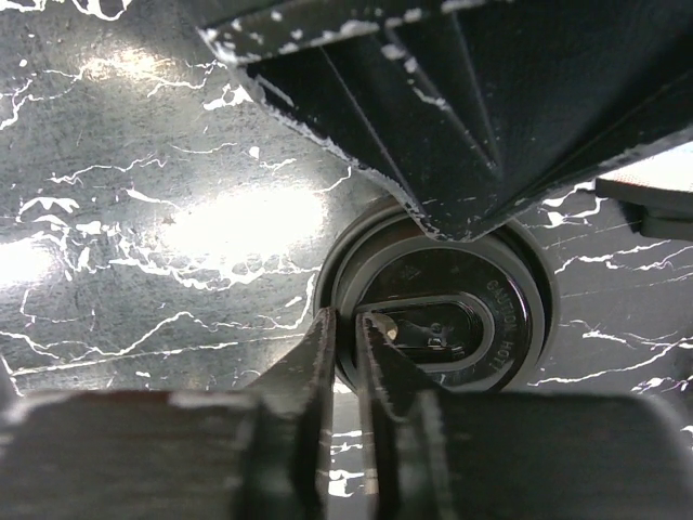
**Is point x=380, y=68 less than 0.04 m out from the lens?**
No.

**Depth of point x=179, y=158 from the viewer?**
~0.241 m.

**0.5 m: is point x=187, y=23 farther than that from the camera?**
No.

